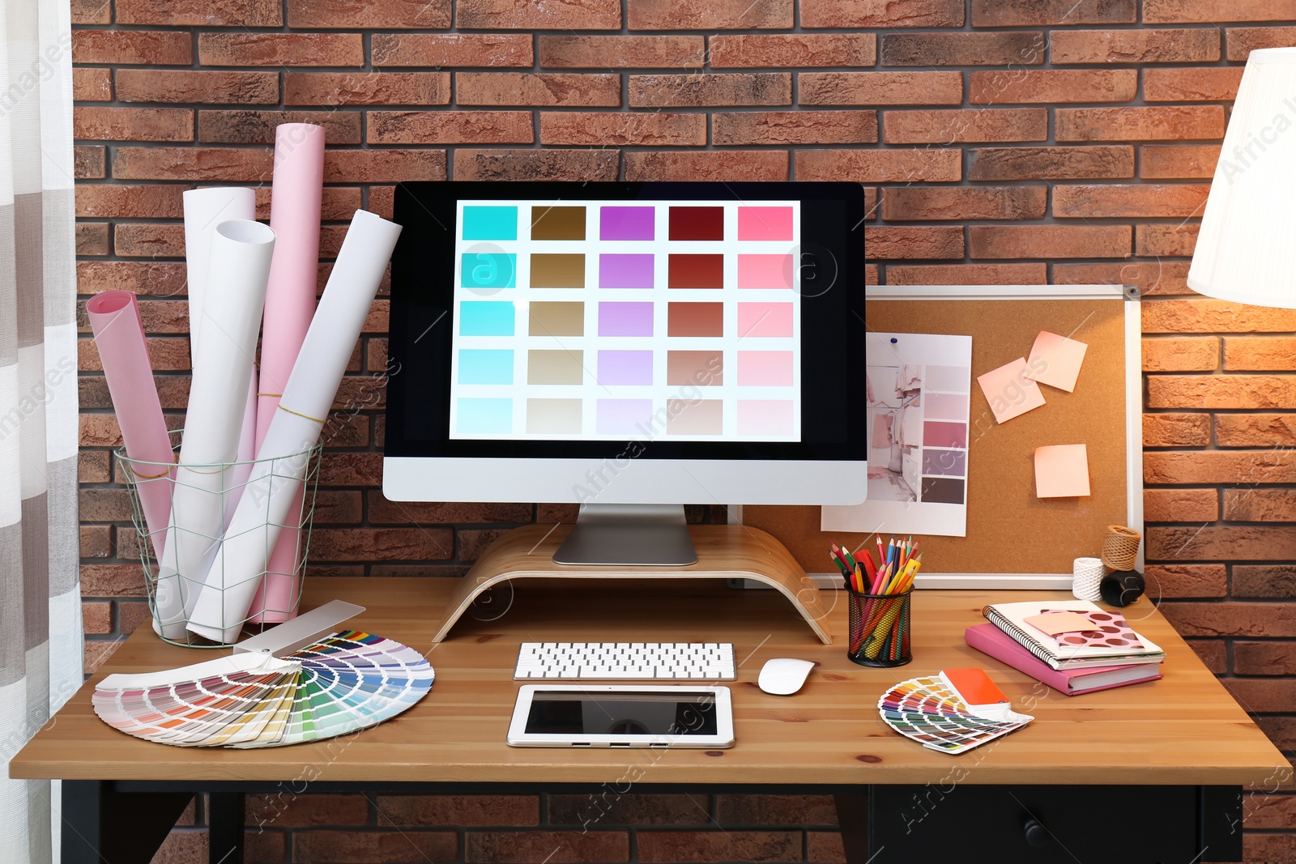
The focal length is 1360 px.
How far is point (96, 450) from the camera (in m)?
2.101
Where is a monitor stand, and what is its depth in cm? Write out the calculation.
Position in the image: (712, 563)
Edge pixels: (471, 572), (805, 572)
Apparent size = 805 - 471 = 334 px
Actual size ~ 45.0 cm
Depth = focal length * actual size / apparent size = 1360 * 45.0 / 334 = 183.2 cm
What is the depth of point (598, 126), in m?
2.046
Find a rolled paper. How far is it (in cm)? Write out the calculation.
Position in the image: (288, 325)
Edge pixels: (272, 621), (300, 123)
Apparent size = sqrt((300 - 272)**2 + (621 - 123)**2) = 499 px
Actual size ~ 70.4 cm
Depth = focal length * actual size / apparent size = 1360 * 70.4 / 499 = 191.9 cm
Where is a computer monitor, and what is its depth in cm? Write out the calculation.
Position in the image: (628, 352)
Edge pixels: (390, 356), (861, 349)
Apparent size = sqrt((861 - 390)**2 + (356 - 349)**2) = 471 px
Actual size ~ 63.0 cm
Depth = focal length * actual size / apparent size = 1360 * 63.0 / 471 = 181.9 cm
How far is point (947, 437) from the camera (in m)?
2.036
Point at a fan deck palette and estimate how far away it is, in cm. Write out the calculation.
Position in the image: (269, 695)
Edge pixels: (97, 712), (432, 674)
Apparent size = sqrt((432 - 97)**2 + (712 - 674)**2) = 337 px
Actual size ~ 40.2 cm
Depth = focal length * actual size / apparent size = 1360 * 40.2 / 337 = 162.2 cm
